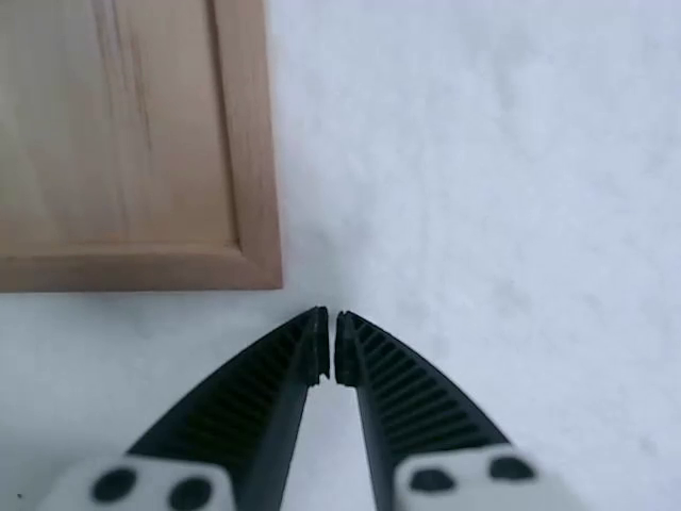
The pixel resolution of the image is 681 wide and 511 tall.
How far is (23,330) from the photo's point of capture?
0.431 feet

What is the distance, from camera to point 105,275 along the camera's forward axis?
12.0 cm

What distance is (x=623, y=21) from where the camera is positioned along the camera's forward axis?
103mm

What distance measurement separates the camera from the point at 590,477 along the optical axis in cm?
15.0

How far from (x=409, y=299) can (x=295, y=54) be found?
66mm

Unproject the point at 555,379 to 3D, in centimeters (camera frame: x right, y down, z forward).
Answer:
(5.8, 3.5, 13.7)

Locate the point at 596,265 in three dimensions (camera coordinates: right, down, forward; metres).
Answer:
(0.063, 0.002, 0.124)

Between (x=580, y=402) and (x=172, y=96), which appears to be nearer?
(x=172, y=96)

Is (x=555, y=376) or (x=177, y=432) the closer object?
(x=177, y=432)

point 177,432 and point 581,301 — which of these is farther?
point 581,301

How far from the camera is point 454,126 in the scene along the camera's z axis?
0.365 feet

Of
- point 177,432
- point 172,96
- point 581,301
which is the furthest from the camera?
point 581,301

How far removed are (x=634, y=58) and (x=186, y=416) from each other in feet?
0.391

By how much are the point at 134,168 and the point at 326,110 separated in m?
0.047

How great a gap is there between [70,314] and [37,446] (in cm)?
5.1

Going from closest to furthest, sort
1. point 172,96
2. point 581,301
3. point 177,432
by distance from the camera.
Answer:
point 177,432, point 172,96, point 581,301

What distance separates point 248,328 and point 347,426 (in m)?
0.043

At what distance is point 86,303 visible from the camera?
5.04 inches

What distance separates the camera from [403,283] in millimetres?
126

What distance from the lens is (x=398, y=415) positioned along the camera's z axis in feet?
0.297

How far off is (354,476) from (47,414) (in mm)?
94

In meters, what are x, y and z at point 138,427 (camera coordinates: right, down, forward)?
(-0.063, 0.051, 0.144)

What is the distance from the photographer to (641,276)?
0.125 m
